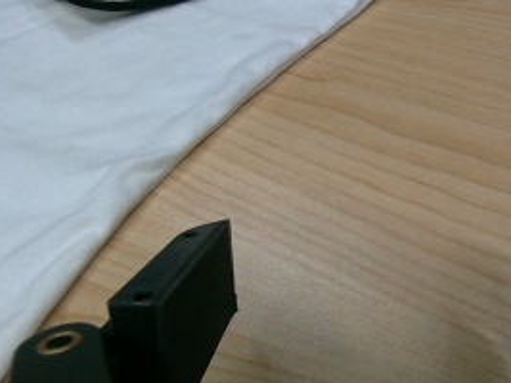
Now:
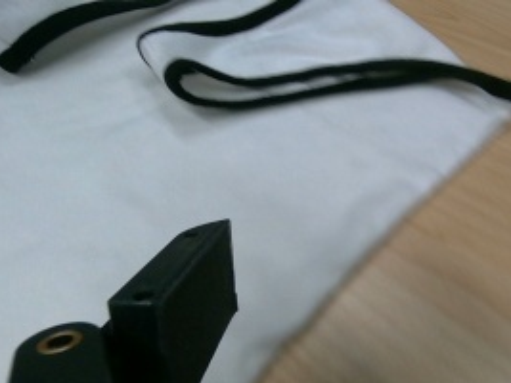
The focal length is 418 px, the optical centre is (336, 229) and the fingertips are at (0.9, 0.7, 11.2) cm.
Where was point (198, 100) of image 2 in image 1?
[97, 5]
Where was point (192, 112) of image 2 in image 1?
[85, 19]
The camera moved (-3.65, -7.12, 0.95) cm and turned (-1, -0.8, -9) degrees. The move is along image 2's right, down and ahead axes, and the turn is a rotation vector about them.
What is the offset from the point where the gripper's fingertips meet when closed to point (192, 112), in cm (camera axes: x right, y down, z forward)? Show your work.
Same point in image 1: (85, 19)
Lens distortion: small
Without the rotation = (85, 19) rotated by (1, 0.8, 9) degrees = (127, -25)
Parallax in y = -25 − 112 = -137 px
Pixels from centre = -25 − 229 = -254 px
Depth = (focal length × move down − pixels from centre × move ahead) / parallax = (418 × (-7.12) − (-254) × 0.95) / (-137) = (-2976.16 − (-241.3)) / (-137) = -2734.86 / (-137) = 20.0 cm
Right of the camera = (x − centre x) × depth / focal length = (192 − 336) × 20.0 / 418 = -6.9 cm
Down from the camera = (y − centre y) × depth / focal length = (112 − 229) × 20.0 / 418 = -5.6 cm
Offset = (right, down, depth) − fingertips = (-6.9, -5.6, 20.0) − (0.9, 0.7, 11.2) = (-7.8, -6.3, 8.8) cm
Would closing now pinch that exact spot? no
